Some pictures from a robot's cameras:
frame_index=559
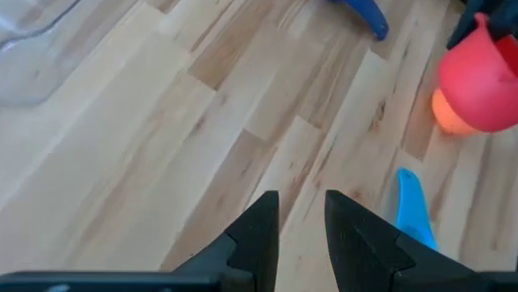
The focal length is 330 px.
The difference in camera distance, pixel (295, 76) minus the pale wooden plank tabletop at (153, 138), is 7 centimetres.
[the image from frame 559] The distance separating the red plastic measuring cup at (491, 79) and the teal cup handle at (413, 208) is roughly 19 centimetres.
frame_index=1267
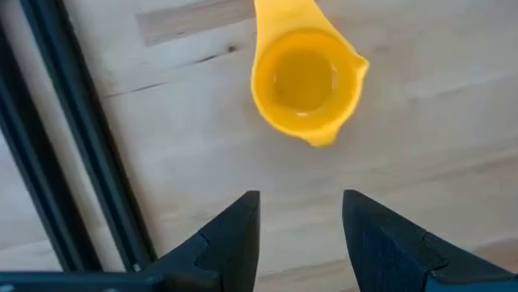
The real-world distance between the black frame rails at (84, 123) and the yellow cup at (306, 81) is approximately 17 centimetres.
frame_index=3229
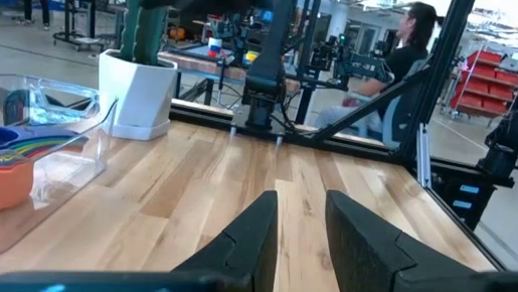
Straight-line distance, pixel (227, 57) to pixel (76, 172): 159 centimetres.
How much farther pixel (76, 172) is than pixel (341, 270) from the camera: 38 centimetres.
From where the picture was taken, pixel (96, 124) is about 42 centimetres away.
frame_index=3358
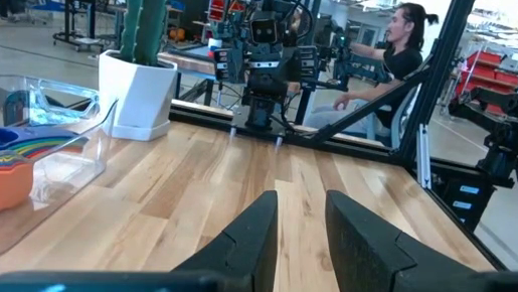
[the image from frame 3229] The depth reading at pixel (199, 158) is 59 centimetres.
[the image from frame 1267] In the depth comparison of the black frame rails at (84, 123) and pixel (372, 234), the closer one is pixel (372, 234).
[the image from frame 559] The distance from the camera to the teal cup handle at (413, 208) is 36 centimetres.
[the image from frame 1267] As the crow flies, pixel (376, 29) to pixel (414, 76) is 5 centimetres.
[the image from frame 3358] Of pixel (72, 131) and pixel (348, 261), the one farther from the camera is pixel (72, 131).
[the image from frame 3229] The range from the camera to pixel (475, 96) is 466 centimetres.
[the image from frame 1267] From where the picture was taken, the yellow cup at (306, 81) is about 25 centimetres away.
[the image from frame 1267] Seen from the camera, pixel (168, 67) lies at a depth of 26 centimetres.
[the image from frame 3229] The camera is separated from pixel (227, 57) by 196 centimetres.
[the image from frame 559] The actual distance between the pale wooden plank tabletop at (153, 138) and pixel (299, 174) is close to 16 centimetres.
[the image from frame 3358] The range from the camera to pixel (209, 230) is 40 centimetres.
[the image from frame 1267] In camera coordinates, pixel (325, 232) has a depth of 27 centimetres.
